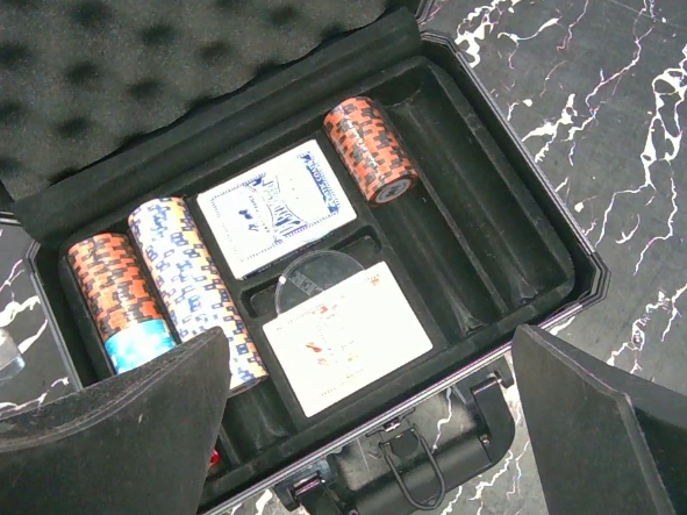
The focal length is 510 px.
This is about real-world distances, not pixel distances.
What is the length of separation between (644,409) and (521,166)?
0.270 metres

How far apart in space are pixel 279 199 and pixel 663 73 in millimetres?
310

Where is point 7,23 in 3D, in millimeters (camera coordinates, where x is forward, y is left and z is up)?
(293, 185, 129)

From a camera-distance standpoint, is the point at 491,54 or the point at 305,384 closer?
the point at 305,384

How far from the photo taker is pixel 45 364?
37.2 cm

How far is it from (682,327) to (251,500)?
317mm

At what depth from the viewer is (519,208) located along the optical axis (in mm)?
327

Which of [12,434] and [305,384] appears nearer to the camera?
[12,434]

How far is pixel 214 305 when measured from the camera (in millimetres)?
324

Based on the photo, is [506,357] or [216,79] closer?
[506,357]

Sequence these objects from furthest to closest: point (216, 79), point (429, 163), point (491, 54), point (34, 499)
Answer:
point (491, 54) → point (429, 163) → point (216, 79) → point (34, 499)

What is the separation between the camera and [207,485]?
306mm

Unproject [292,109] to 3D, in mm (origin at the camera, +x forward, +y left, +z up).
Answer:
(347, 34, 100)

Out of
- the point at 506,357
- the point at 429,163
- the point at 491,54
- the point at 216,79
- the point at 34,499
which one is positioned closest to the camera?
the point at 34,499

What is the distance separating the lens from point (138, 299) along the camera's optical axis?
0.334 m

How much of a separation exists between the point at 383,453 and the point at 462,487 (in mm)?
61

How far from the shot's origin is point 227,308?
1.077 ft

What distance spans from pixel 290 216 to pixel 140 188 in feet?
0.325

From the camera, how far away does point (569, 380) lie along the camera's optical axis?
101mm

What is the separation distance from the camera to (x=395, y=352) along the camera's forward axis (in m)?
0.317

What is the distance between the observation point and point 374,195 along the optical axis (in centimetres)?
33.6

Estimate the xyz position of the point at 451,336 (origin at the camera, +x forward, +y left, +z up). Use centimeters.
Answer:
(32.7, -7.1, -5.2)

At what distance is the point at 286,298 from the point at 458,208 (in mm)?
136
